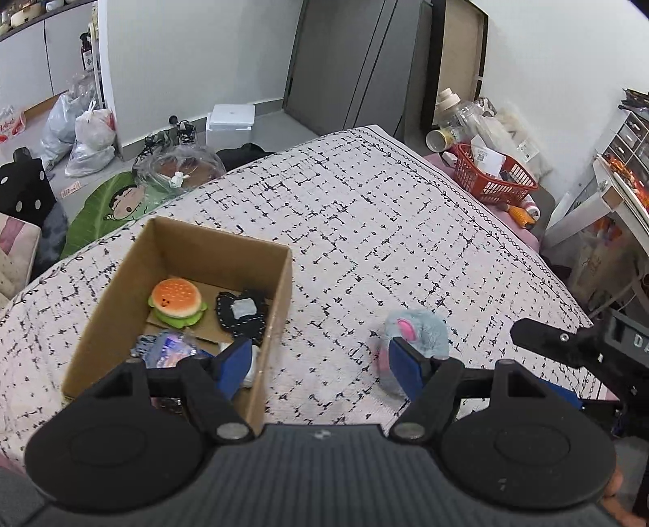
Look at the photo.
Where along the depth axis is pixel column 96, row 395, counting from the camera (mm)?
Roughly 64 mm

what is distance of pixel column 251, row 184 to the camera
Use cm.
Roughly 44 cm

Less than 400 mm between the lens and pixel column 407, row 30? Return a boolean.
False

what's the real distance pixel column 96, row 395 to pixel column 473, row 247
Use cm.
Roughly 52 cm

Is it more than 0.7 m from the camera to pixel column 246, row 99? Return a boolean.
True

